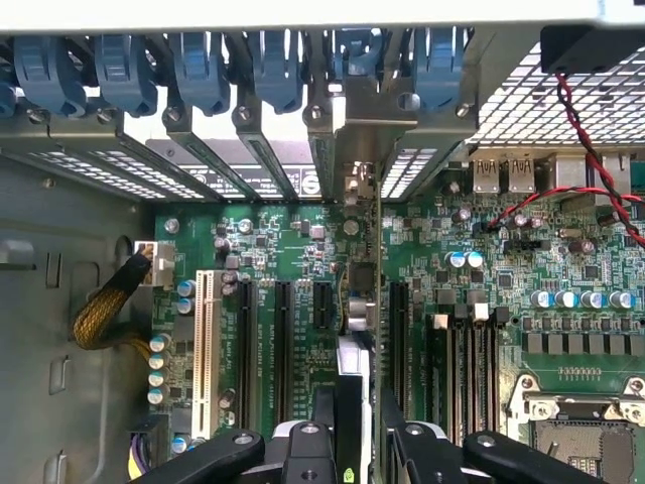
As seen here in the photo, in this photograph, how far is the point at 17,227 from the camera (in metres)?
0.139

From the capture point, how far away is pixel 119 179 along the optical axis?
16.9 centimetres

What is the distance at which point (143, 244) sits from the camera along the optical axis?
201mm

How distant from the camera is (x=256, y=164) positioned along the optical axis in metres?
0.157

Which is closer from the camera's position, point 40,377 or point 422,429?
point 422,429

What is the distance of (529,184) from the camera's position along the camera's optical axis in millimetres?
201

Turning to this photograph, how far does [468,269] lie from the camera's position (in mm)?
215

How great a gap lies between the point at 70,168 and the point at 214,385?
0.410 ft

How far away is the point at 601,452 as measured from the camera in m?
0.203

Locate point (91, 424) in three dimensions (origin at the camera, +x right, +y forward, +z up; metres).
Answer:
(-0.106, 0.180, -0.081)

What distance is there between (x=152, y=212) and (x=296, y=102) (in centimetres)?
15.0

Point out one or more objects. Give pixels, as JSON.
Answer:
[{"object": "gpu", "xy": [352, 378]}]

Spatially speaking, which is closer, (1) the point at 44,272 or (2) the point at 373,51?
(2) the point at 373,51

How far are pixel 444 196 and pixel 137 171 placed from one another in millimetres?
154

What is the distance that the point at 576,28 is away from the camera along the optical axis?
0.078 meters

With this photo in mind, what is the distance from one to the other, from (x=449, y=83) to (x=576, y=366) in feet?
0.602

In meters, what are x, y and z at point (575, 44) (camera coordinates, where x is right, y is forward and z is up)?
(0.051, 0.079, 0.041)
